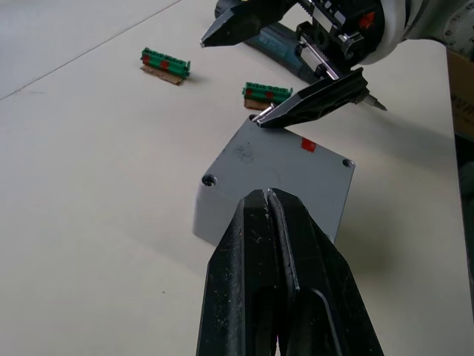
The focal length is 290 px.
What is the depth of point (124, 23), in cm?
33.4
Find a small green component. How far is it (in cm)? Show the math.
Location: (155, 59)
Endpoints: (141, 55), (188, 70)
Apparent size = √((188 - 141)² + (70 - 55)²) = 49 px
Actual size ≈ 4.8 cm
Depth = focal length × actual size / apparent size = 290 × 4.8 / 49 = 28.4 cm
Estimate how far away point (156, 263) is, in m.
0.180
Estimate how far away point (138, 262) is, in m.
0.178
